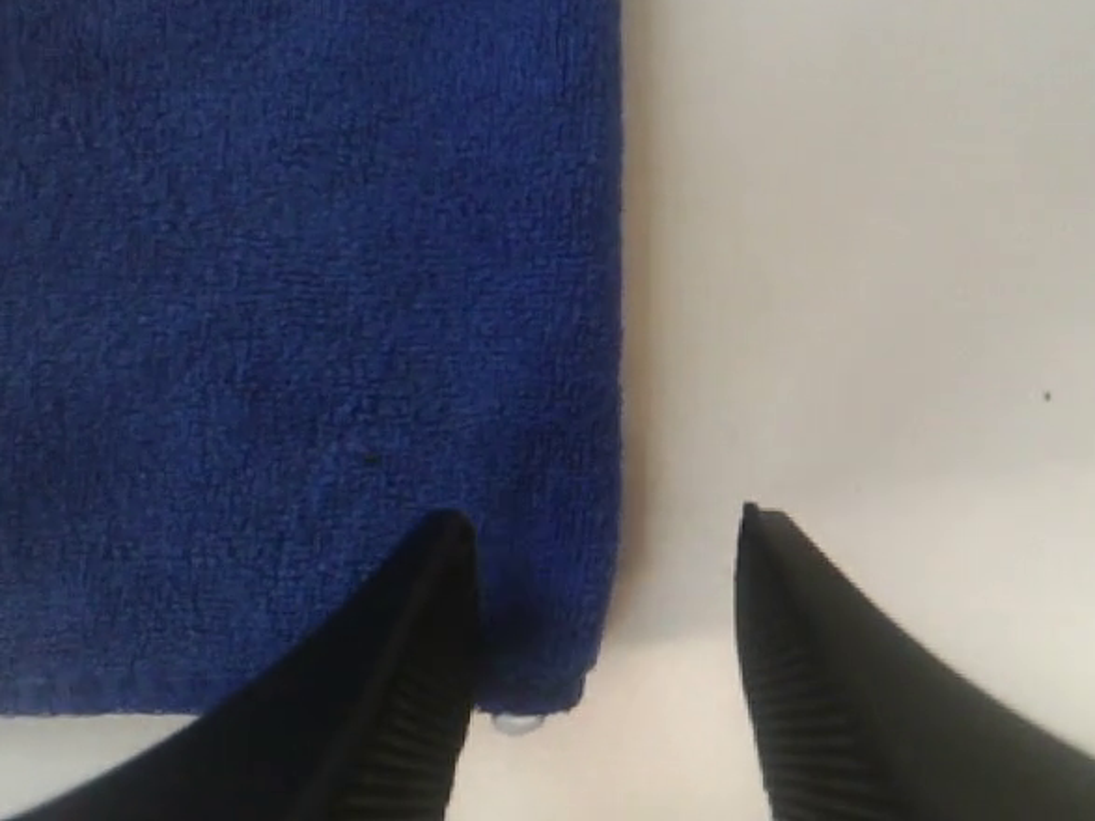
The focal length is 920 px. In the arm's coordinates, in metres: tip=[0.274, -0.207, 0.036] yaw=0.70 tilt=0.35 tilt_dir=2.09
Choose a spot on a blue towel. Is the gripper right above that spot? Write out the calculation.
Blue towel: pixel (308, 157)
Where the gripper would land: (601, 556)
Error right in the picture ≈ -0.042 m
Error up in the picture ≈ 0.056 m
Picture right, in the arm's axes = (cos(yaw), sin(yaw)) = (cos(0.70), sin(0.70)) = (0.765, 0.644)
Picture up, in the arm's axes = (-sin(yaw), cos(yaw)) = (-0.644, 0.765)
Move = error right × picture right + error up × picture up = -0.042 × (0.765, 0.644) + 0.056 × (-0.644, 0.765) = (-0.068, 0.016) m
New position = tip + move = (0.274, -0.207) + (-0.068, 0.016) = (0.206, -0.191) m
Distance to move = √((-0.068)² + 0.016²) = 0.070 m
Lined up (within 0.02 m)? 0.070 ≥ 0.02, so no
